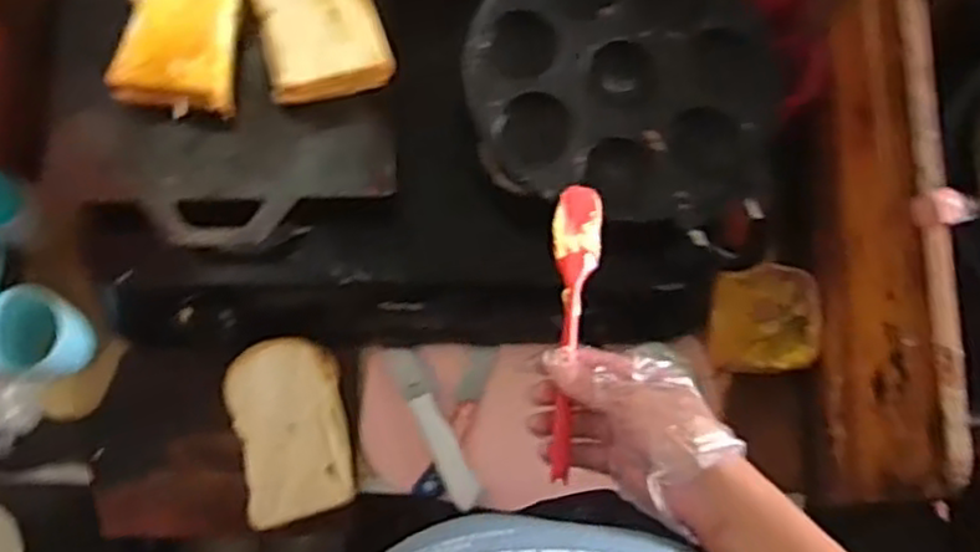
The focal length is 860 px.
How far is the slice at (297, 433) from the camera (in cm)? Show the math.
Opposite edges: (273, 338), (307, 517)
Actual size ≈ 16.4 cm
Size in the image = √((307 - 273)² + (517 - 338)²) = 182 px
Depth = focal length · actual size / size in the image = 860 · 16.4 / 182 = 77.5 cm
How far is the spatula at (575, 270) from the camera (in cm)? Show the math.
Opposite edges: (569, 186), (566, 481)
Actual size ≈ 19.7 cm
Size in the image = √((569 - 566)² + (481 - 186)²) = 295 px
Depth = focal length · actual size / size in the image = 860 · 19.7 / 295 = 57.4 cm
